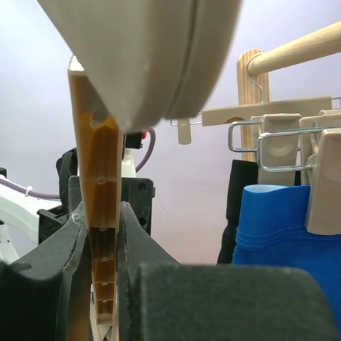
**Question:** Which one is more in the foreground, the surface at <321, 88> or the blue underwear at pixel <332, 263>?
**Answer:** the blue underwear at pixel <332, 263>

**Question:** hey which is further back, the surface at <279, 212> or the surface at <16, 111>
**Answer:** the surface at <16, 111>

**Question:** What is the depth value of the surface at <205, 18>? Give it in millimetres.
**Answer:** 47 mm

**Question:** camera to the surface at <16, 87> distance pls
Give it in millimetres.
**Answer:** 703 mm

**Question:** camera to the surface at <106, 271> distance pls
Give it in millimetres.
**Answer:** 115 mm

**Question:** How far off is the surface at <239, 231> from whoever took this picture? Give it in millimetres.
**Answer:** 156 mm

